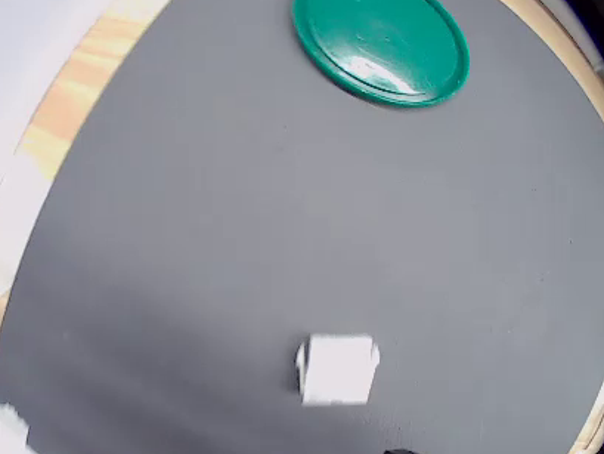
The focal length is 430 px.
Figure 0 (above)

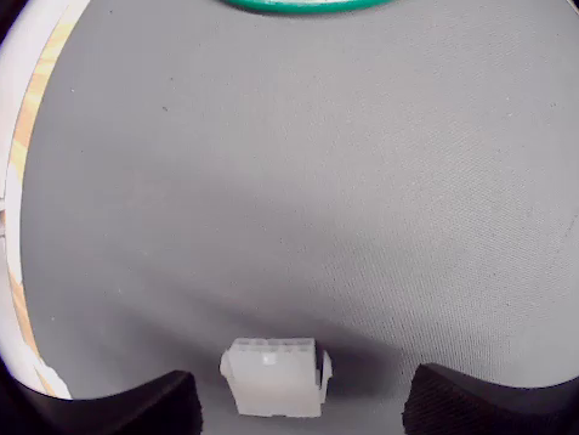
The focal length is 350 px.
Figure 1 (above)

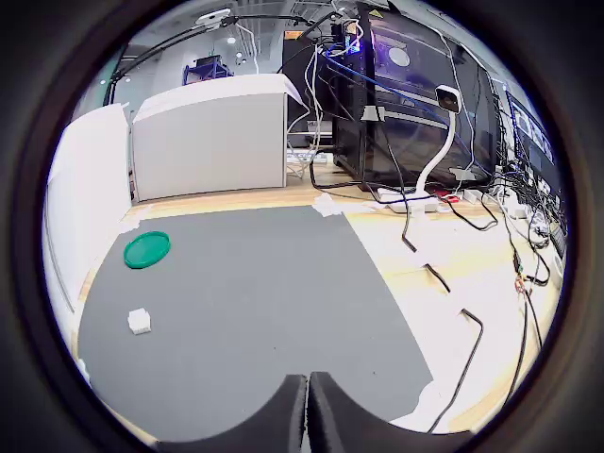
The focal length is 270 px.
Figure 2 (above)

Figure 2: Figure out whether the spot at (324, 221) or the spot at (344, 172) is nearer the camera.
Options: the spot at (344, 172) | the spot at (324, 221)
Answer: the spot at (324, 221)
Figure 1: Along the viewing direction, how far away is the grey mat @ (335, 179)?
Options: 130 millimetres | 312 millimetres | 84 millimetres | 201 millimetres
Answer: 84 millimetres
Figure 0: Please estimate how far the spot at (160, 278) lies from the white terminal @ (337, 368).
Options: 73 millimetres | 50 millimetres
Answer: 73 millimetres
